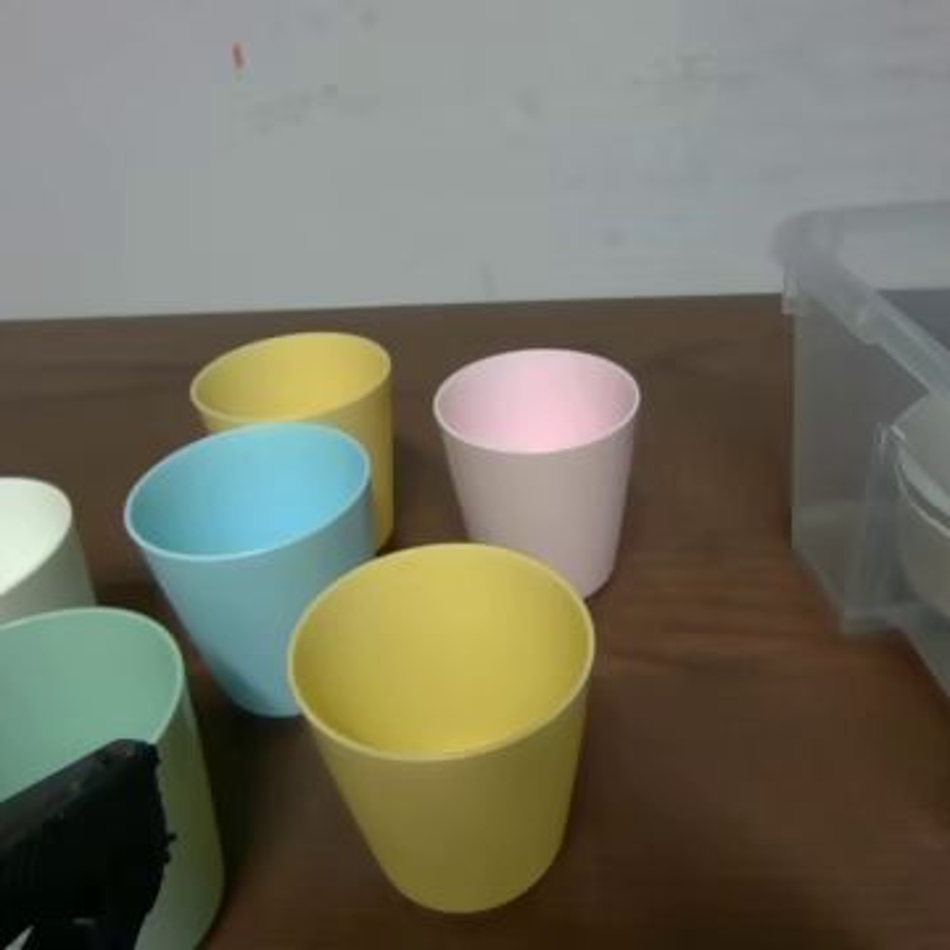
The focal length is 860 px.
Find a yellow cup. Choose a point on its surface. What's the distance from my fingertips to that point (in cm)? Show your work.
Where the fingertips would meet: at (545, 780), depth ≈ 9.5 cm
Yellow cup: at (447, 637), depth ≈ 25.3 cm
Ahead = object depth − fingertip depth = 25.3 − 9.5 = 15.8 cm
Right of the fingertips ≈ -3.1 cm
Down from the fingertips ≈ 1.3 cm
Straight-line distance = √(ahead² + right² + down²) = √(15.8² + (-3.1)² + 1.3²) = 16.2 cm
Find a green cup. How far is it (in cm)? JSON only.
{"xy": [64, 684], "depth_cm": 23.3}
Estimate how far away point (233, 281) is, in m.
0.585
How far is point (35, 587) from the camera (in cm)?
25.3
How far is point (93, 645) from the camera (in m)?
0.229
